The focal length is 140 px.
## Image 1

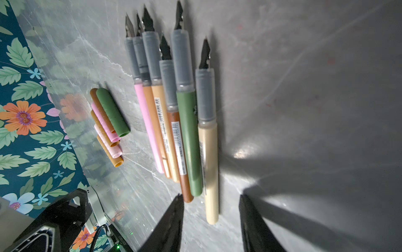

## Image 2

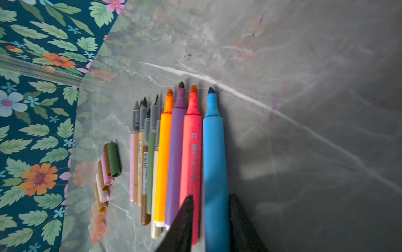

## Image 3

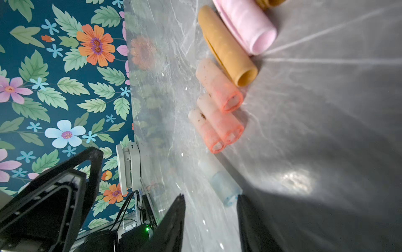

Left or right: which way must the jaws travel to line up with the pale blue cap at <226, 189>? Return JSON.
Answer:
{"answer": "right"}
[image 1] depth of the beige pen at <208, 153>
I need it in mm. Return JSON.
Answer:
{"answer_mm": 90}
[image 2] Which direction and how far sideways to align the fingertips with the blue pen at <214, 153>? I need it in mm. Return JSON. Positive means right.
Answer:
{"right_mm": 4}
